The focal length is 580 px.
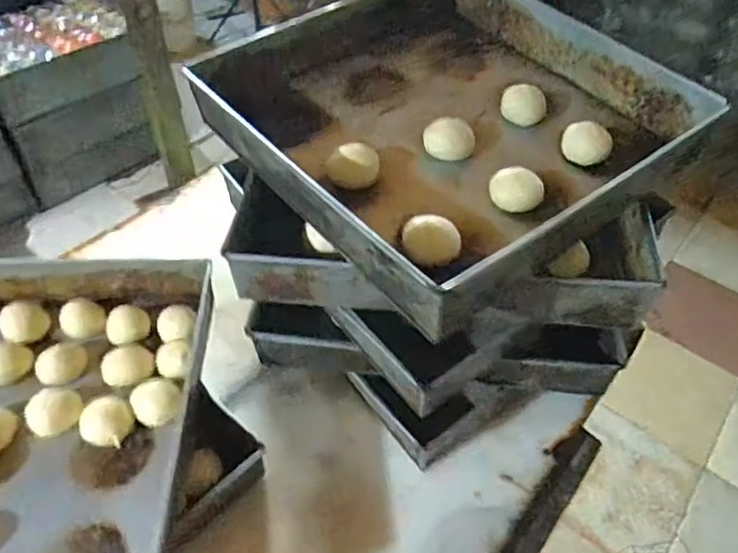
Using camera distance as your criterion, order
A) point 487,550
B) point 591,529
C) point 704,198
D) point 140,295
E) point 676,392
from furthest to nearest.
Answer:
point 704,198 → point 676,392 → point 591,529 → point 140,295 → point 487,550

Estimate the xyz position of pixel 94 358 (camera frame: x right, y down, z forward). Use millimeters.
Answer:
(-320, 94, 712)

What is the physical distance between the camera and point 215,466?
658mm

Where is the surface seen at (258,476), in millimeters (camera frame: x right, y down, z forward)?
(-123, 224, 679)

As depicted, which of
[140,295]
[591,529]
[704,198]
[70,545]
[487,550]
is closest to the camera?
[70,545]

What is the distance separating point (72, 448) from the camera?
2.082 feet

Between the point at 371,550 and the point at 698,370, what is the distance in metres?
1.64

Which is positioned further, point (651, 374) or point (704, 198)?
point (704, 198)

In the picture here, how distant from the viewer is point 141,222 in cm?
93.0

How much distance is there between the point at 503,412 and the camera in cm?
69.9

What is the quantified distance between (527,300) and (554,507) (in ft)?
0.96

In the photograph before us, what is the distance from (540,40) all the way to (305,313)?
17.82 inches

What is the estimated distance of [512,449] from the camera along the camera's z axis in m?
0.69

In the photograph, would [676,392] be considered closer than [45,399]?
No

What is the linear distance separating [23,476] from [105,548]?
0.13 m

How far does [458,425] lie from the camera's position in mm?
697

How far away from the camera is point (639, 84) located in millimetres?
645

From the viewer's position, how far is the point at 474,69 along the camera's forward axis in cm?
73.8

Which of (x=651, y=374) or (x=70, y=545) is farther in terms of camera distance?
(x=651, y=374)

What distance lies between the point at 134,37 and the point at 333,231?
5.740ft

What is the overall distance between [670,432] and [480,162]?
150.5 centimetres

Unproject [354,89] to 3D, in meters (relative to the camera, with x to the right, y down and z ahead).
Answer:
(-0.017, -0.232, 0.714)

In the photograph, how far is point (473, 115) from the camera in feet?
2.25
